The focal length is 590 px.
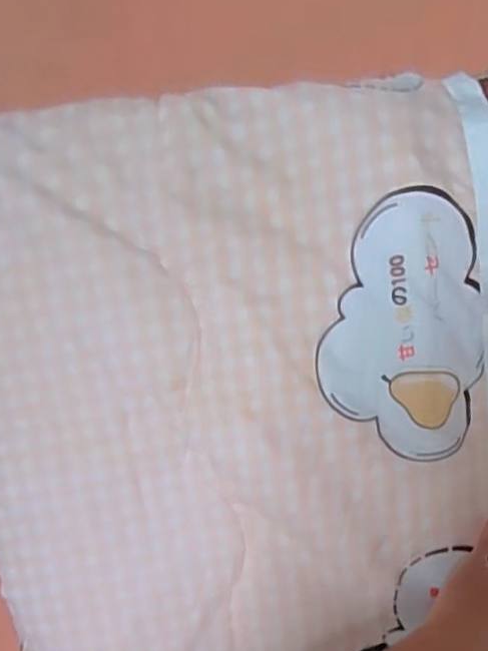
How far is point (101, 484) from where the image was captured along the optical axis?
0.524 metres

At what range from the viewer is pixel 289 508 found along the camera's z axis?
1.598 ft

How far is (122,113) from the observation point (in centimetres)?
56.1

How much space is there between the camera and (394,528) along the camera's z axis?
0.480 meters

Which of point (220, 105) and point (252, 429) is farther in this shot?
point (220, 105)

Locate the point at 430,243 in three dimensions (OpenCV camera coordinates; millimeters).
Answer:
(156, -60, 516)

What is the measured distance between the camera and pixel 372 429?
498mm

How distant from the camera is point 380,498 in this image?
48.8 centimetres

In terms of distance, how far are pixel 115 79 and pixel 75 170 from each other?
180 millimetres

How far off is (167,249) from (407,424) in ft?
0.805

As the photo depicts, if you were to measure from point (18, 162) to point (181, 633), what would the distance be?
0.413m

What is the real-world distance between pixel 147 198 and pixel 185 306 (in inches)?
3.51

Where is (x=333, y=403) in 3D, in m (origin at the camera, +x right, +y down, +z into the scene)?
(0.076, 0.068, 0.500)

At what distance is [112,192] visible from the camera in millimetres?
548

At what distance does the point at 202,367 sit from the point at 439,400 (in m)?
0.205

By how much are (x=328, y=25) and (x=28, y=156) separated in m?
0.299

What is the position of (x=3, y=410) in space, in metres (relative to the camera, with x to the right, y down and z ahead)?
(-0.204, 0.081, 0.540)

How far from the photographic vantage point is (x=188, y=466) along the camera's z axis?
0.522m

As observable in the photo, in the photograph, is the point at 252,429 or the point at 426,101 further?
the point at 426,101

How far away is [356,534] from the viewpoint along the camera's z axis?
482 millimetres
